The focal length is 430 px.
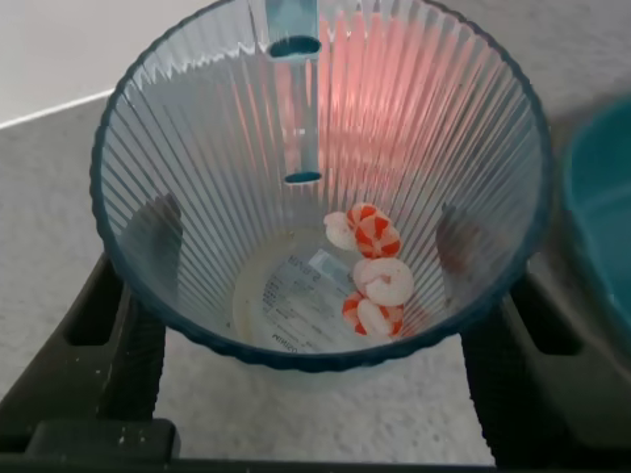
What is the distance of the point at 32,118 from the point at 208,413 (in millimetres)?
347

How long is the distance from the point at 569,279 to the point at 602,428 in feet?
0.892

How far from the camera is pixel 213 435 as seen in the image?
11.37 inches

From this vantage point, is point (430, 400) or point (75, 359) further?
point (430, 400)

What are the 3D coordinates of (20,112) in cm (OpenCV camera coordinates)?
(-30.1, -12.7, 40.0)

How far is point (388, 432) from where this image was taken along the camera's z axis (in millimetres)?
282

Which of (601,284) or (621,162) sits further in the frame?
(621,162)

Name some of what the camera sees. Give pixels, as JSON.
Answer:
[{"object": "small ribbed transparent plastic cup", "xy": [317, 184]}]

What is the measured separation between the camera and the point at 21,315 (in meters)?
0.332

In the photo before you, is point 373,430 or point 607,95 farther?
point 607,95

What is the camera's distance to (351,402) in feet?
0.952

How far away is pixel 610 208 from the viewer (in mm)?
312

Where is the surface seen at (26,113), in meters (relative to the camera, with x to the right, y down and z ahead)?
(-0.296, -0.127, 0.404)

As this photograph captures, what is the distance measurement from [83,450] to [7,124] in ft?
1.567

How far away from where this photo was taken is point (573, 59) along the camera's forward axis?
0.375m

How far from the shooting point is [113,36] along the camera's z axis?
356 mm

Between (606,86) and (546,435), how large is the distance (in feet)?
1.252

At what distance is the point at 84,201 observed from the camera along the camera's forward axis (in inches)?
14.41
